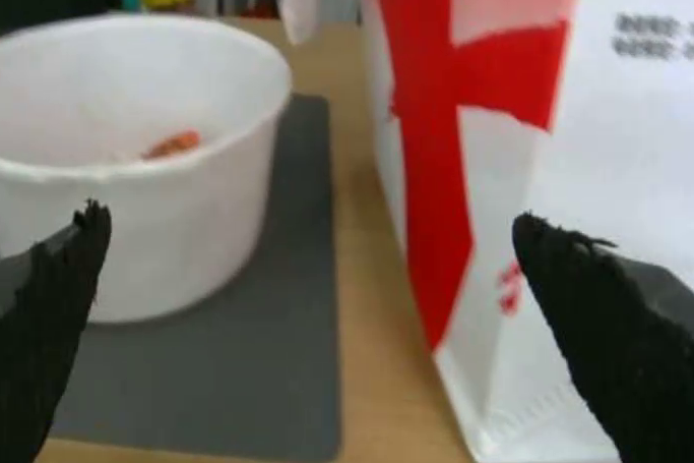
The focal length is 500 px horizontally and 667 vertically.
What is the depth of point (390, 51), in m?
0.273
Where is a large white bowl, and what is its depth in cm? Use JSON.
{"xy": [48, 114], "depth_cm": 40.3}
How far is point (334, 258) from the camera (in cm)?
37.5
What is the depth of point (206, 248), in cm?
30.5
